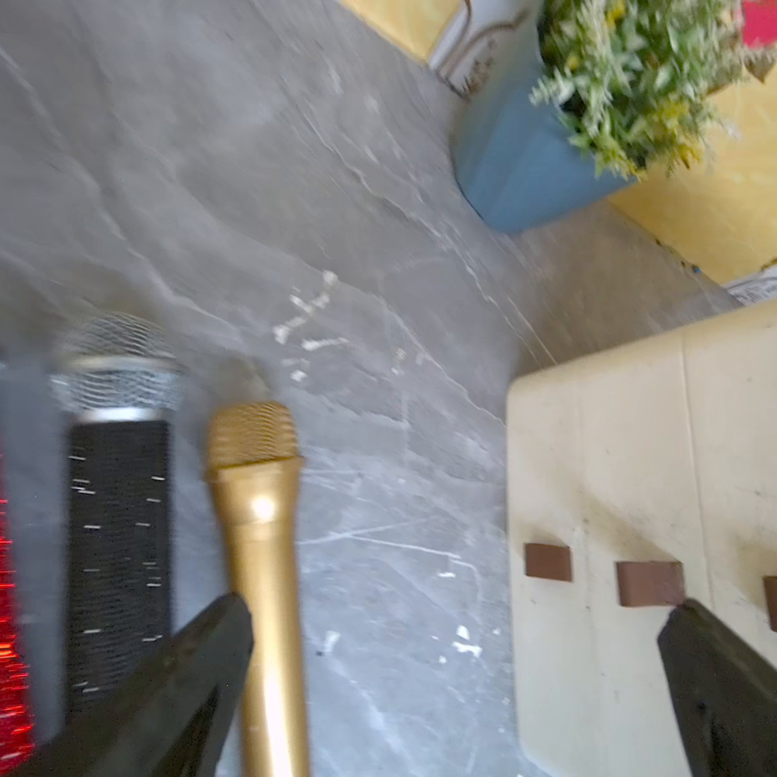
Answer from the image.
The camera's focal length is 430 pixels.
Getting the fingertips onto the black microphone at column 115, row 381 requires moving 141 mm to the left, 4 mm up and 101 mm forward.
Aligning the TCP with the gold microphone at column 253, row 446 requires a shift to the left.
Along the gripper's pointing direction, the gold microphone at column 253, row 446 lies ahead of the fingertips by 114 mm.
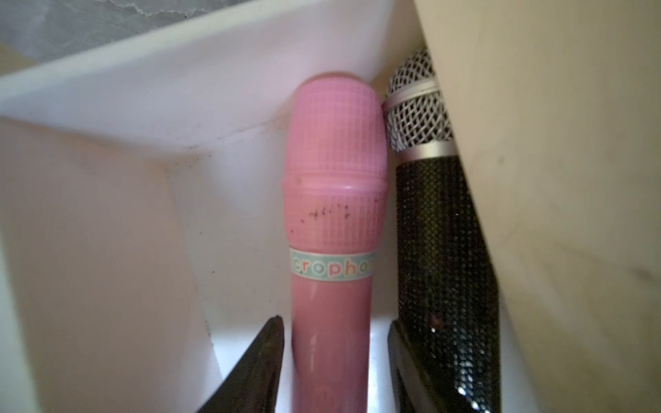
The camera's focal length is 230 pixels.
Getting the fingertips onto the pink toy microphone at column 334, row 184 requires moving 1 mm to the right, 57 mm up and 11 mm forward.
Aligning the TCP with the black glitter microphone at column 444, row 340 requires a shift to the right.
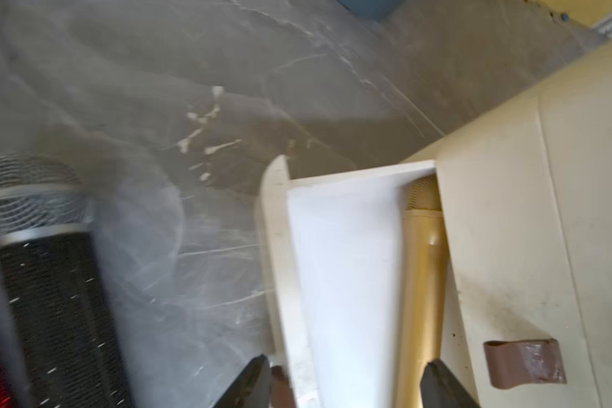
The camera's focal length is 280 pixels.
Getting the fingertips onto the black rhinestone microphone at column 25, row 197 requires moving 160 mm to the left, 34 mm up and 67 mm forward.
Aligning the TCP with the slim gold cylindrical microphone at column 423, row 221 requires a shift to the right.
